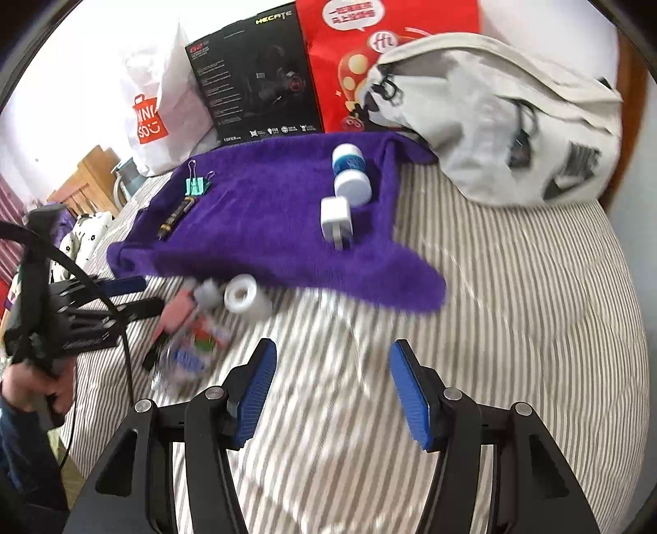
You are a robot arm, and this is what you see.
<question>Seen from the camera, which is farther off, the point at column 432, row 440 or the point at column 409, row 366?</question>
<answer>The more distant is the point at column 409, row 366.</answer>
<question>Distance between the point at column 390, row 440 and the point at column 417, row 340 please
Roughly is fine.</question>
<answer>About 7 cm apart.</answer>
<question>Estimate depth: the point at column 417, row 340. Roughly is fine.</question>
<answer>17 cm or so.</answer>
